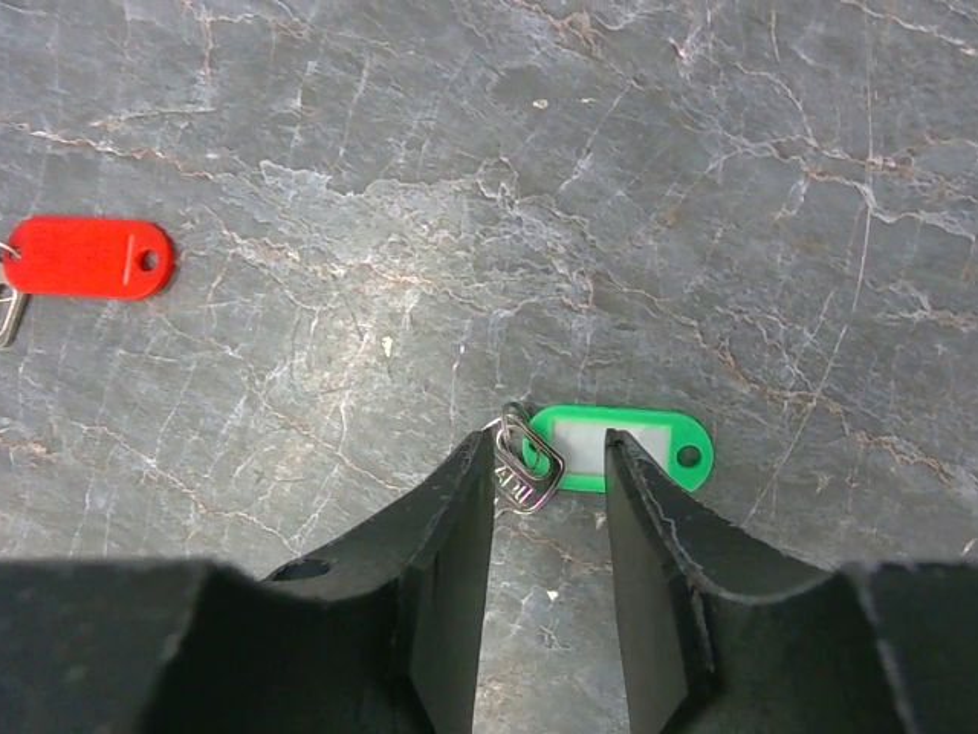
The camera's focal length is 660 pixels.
The width across the red key at <93, 259> works out to 21 mm.
The picture puts the red key at <93, 259> at a depth of 181 mm.
